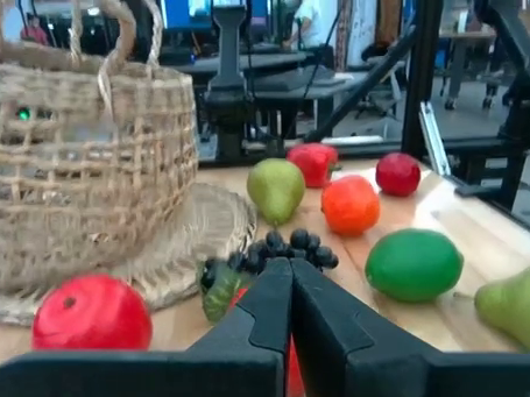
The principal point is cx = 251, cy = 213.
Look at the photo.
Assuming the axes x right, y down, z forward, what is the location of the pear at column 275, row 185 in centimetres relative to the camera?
[3.2, -3.6, 49.8]
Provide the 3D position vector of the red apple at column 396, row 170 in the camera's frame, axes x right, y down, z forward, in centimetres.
[21.5, -6.3, 55.7]
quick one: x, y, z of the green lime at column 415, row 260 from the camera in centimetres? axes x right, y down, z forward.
[14.0, 4.0, 32.0]
